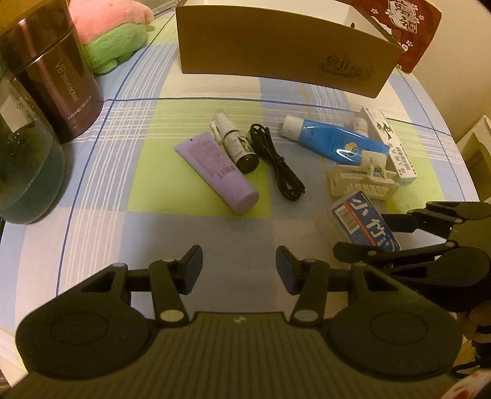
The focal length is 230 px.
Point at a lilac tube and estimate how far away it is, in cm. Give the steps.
Location: (202, 151)
Edges: (207, 182), (231, 160)
Size in pixels = √((231 - 207)² + (182 - 160)²) = 33 px
Real size ≈ 3.2 cm
Depth = focal length × real size / size in pixels = 230 × 3.2 / 33 = 22.3 cm
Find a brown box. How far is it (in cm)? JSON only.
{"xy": [220, 39], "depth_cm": 26.3}
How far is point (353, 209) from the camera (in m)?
0.200
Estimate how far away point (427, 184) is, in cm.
26.4
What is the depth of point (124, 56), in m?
0.322
